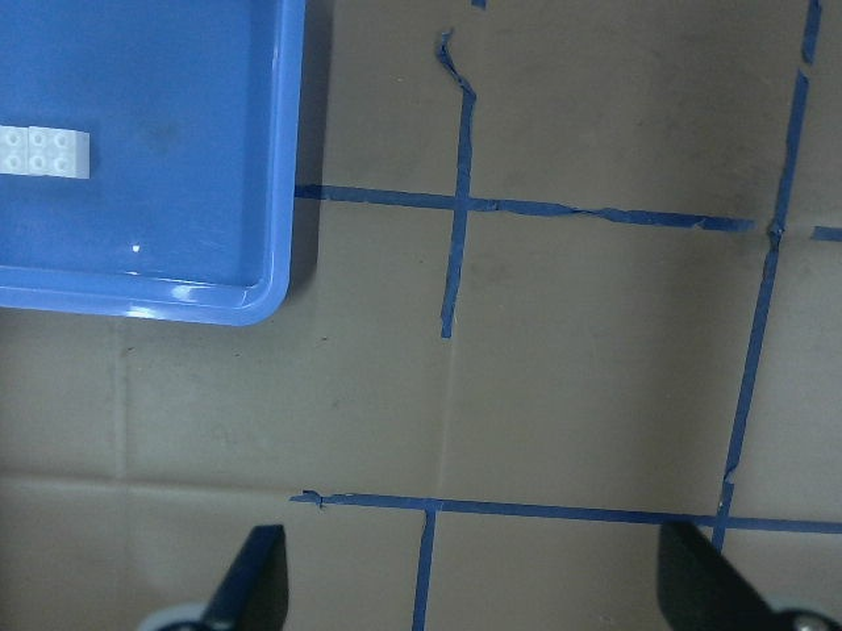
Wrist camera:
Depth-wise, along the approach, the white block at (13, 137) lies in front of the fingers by 0.270 meters.
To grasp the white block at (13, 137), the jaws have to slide left.
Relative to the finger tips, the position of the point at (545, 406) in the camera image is higher.
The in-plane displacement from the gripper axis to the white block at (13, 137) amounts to 0.291 meters to the left and 0.150 meters up.
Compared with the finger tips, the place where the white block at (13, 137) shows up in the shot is higher.
